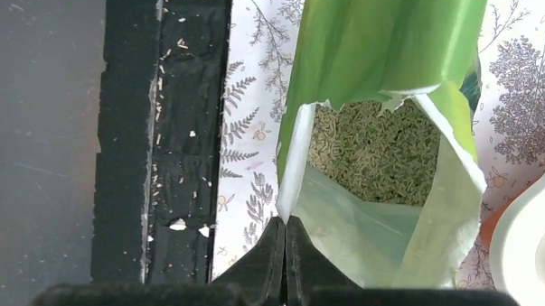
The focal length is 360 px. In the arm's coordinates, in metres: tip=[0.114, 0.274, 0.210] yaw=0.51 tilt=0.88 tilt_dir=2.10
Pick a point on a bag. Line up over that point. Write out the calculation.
Bag: at (390, 28)
Going straight down, the gripper lands at: (295, 199)
Offset right in the picture ≈ 0.033 m
Offset up in the picture ≈ 0.064 m
Picture right, in the arm's axes = (cos(yaw), sin(yaw)) = (cos(0.51), sin(0.51)) = (0.873, 0.488)
Picture up, in the arm's axes = (-sin(yaw), cos(yaw)) = (-0.488, 0.873)
Move = offset right * picture right + offset up * picture up = 0.033 * (0.873, 0.488) + 0.064 * (-0.488, 0.873) = (-0.002, 0.072) m
Target = tip + move = (0.114, 0.274) + (-0.002, 0.072) = (0.112, 0.346) m
Distance to move = sqrt((-0.002)^2 + 0.072^2) = 0.072 m
Lined up to begin with (within 0.02 m)? 0.072 >= 0.02, so no
